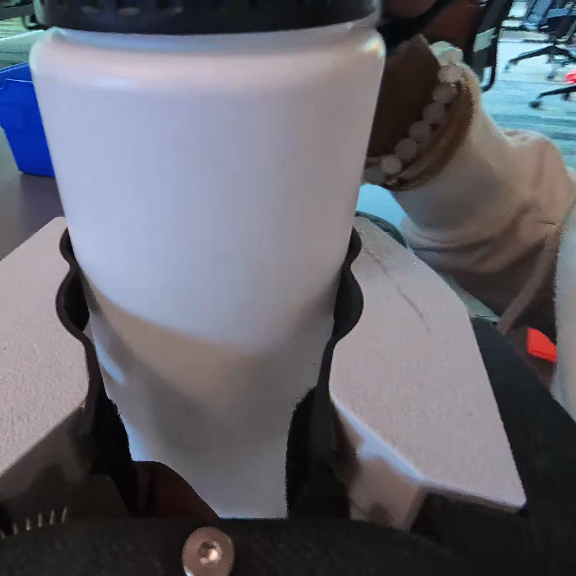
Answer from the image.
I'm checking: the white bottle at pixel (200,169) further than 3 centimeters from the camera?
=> yes
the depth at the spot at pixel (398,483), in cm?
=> Its depth is about 6.8 centimeters.
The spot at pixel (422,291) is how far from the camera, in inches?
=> Somewhere near 4.0 inches.
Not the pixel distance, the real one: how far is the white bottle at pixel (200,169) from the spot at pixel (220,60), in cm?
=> About 1.6 centimeters, straight-line.
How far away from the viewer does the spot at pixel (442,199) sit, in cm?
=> It's 26.0 centimeters away.
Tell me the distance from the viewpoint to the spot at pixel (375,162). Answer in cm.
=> Roughly 22.5 centimeters.
